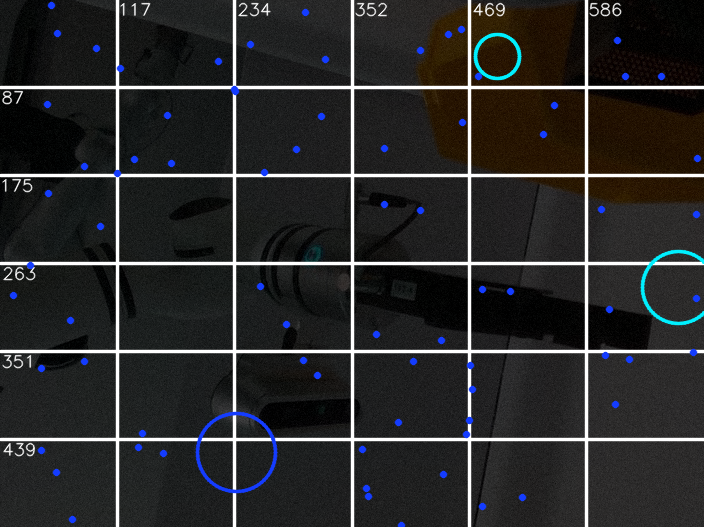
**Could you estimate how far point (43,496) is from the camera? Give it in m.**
2.20 metres.

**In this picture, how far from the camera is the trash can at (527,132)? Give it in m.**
0.56 metres.

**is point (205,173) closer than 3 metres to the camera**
Yes.

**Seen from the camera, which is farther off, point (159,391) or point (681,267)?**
Point (159,391).

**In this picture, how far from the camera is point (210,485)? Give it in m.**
0.85 metres.

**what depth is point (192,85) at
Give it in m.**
2.16 metres.

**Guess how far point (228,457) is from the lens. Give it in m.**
0.85 metres.

